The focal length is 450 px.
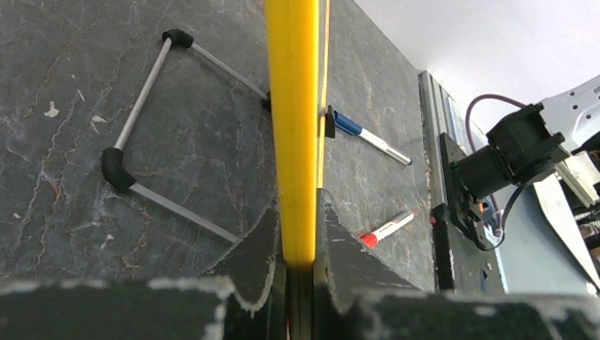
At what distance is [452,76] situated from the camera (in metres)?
0.86

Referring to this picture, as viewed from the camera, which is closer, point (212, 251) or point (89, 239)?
point (89, 239)

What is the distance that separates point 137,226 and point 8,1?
0.15 meters

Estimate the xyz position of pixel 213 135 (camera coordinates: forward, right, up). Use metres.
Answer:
(0.319, -0.062, 0.025)

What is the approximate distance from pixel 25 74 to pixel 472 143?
2.366 ft

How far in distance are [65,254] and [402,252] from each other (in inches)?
12.11

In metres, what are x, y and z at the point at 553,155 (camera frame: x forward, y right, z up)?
(0.534, 0.309, 0.018)

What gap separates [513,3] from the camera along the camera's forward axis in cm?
75.6

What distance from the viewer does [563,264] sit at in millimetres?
853

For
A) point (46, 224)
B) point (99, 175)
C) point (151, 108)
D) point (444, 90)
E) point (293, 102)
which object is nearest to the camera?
point (293, 102)

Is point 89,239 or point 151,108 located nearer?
point 89,239

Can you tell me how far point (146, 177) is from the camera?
10.21 inches

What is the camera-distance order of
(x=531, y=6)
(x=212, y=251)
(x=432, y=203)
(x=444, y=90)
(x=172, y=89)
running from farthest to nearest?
(x=444, y=90) > (x=531, y=6) > (x=432, y=203) > (x=172, y=89) > (x=212, y=251)

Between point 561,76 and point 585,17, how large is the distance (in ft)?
0.39

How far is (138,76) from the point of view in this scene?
29.3cm

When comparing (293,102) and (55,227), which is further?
(55,227)

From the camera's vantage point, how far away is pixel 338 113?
466 millimetres

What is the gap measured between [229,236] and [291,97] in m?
0.23

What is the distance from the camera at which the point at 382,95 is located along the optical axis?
0.62m

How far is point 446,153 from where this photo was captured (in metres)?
0.65

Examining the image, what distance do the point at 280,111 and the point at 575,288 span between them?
0.95 meters

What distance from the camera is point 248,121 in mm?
358

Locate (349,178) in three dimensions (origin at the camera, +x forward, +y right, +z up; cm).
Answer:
(43.0, 4.8, -0.7)
